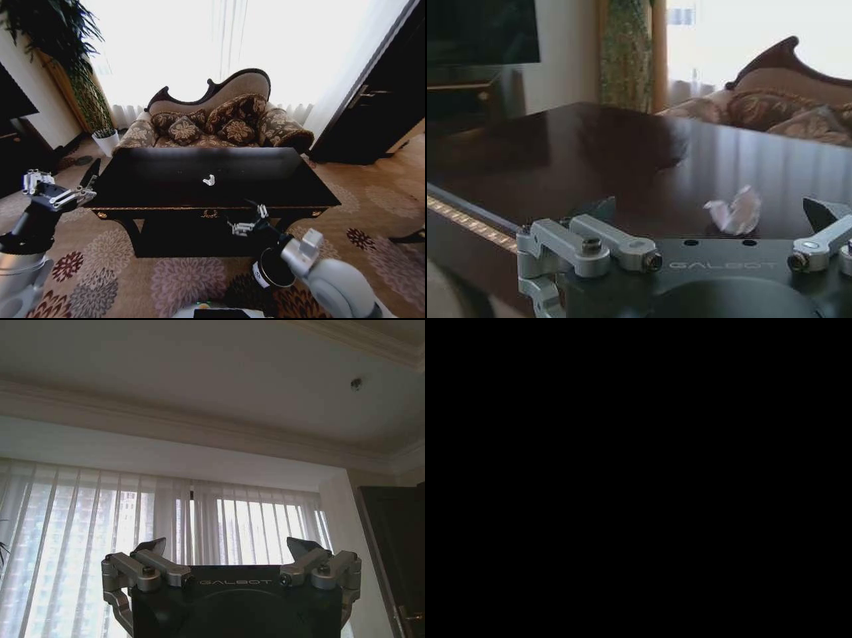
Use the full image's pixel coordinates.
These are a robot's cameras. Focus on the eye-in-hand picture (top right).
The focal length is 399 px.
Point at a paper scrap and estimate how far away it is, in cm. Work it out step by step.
Position in the image: (736, 210)
Edge pixels: (714, 223), (761, 204)
Size in the image = √((761 − 714)² + (223 − 204)²) = 51 px
Real size ≈ 5.6 cm
Depth = focal length × real size ÷ size in the image = 399 × 5.6 ÷ 51 = 43.8 cm
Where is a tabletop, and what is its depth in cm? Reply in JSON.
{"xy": [574, 162], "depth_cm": 62.1}
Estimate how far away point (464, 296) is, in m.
0.696
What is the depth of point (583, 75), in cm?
308.1
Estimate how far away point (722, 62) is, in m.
2.749
